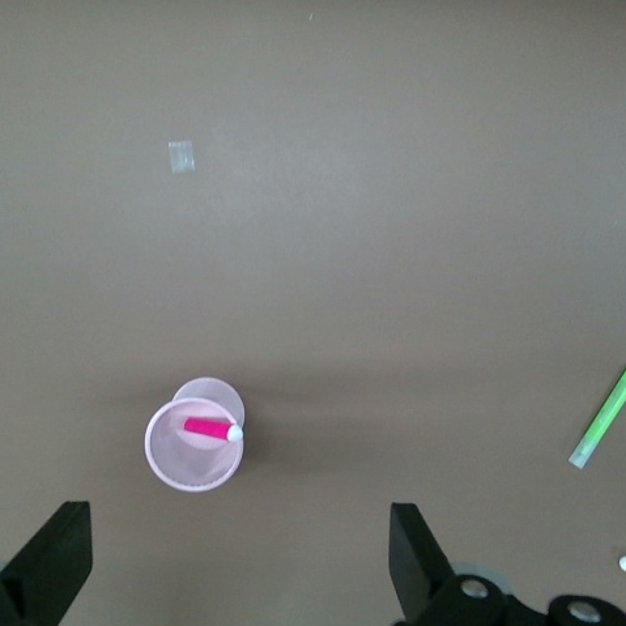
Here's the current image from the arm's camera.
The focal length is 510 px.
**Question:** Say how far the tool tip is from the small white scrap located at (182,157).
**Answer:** My estimate: 44cm.

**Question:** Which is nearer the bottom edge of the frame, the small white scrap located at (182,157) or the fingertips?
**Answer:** The fingertips are nearer the bottom of the frame than the small white scrap located at (182,157).

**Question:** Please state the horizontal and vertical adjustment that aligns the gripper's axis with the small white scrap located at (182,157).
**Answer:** Aligning the claw with the small white scrap located at (182,157) in gripper coordinates takes 9cm left and 20cm up.

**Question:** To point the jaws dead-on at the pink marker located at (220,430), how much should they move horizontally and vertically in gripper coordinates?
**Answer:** The alignment correction needed for the pink marker located at (220,430) in the end effector's frame is 4cm left and 6cm down.

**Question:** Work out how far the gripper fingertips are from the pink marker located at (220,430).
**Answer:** The fingertips are 29cm from the pink marker located at (220,430).

